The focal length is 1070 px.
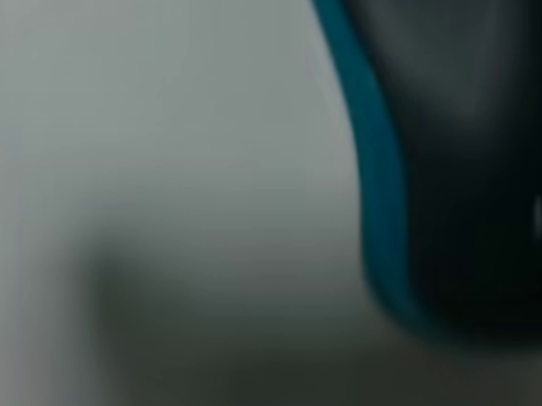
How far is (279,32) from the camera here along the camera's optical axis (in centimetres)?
18.2

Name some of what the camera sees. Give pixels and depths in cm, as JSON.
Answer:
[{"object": "mouse", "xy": [516, 16], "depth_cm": 14.5}]

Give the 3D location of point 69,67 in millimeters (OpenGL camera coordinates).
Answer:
(-34, 23, -181)

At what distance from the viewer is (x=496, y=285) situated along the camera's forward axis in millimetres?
158

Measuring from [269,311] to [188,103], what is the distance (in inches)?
1.66

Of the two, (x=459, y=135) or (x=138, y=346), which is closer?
(x=459, y=135)

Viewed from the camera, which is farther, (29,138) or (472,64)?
(29,138)

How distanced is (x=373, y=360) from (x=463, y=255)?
53 millimetres

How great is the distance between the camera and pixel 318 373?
204 mm

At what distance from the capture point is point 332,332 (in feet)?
0.660

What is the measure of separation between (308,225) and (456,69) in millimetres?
54

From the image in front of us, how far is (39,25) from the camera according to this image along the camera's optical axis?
0.585 ft

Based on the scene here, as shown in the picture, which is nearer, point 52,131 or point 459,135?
point 459,135

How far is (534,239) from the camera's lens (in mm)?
153

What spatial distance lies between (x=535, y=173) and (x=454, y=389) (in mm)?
69

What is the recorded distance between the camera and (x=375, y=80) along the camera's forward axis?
0.503 ft

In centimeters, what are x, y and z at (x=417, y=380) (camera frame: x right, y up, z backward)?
(2.8, -3.3, -20.6)

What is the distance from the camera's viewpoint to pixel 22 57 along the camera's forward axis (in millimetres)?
180
